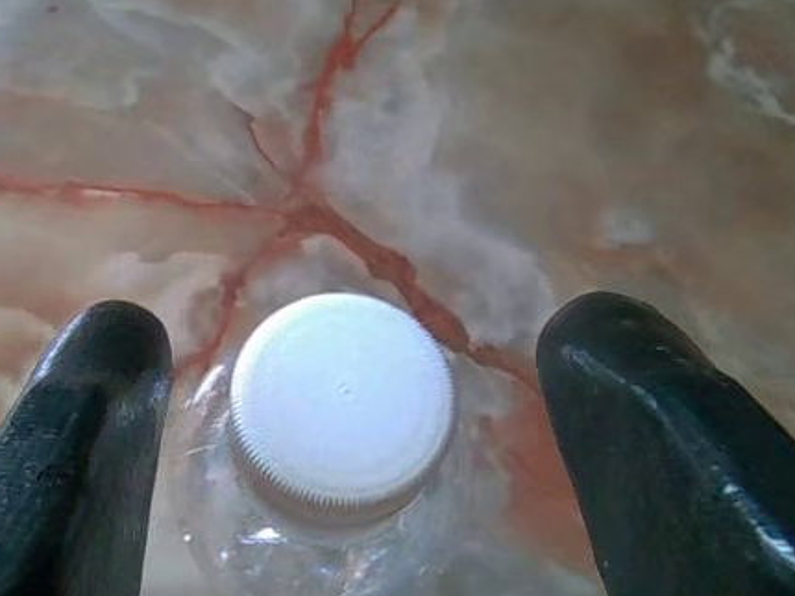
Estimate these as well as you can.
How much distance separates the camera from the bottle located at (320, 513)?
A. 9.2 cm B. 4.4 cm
A
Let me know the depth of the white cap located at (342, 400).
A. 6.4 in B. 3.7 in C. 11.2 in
B
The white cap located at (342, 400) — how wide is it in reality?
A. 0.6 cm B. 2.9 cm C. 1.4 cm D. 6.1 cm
B
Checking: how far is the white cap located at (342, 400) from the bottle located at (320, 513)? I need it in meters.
0.014 m
